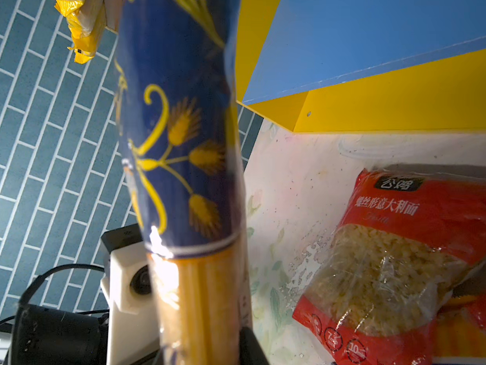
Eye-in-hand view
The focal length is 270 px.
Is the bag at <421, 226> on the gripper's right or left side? The lateral correction needed for the bag at <421, 226> is to the right.
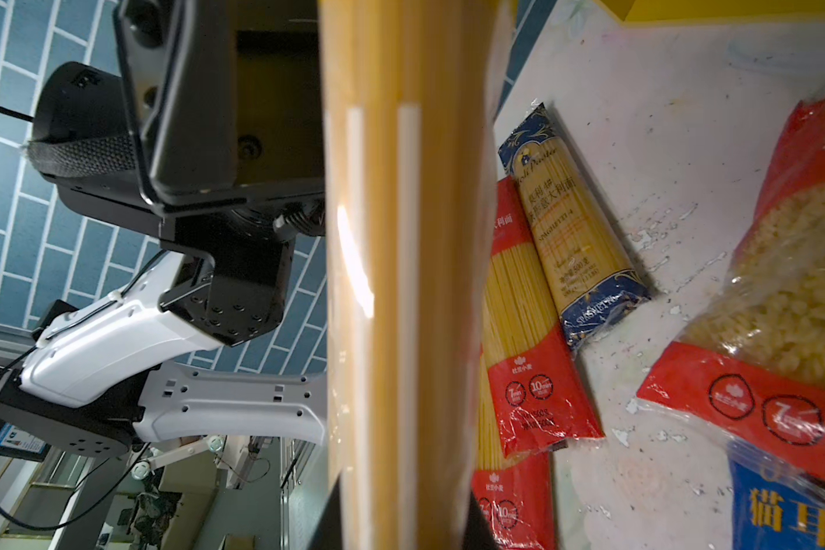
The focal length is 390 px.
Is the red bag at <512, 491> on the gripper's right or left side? The lateral correction needed for the red bag at <512, 491> is to the right.
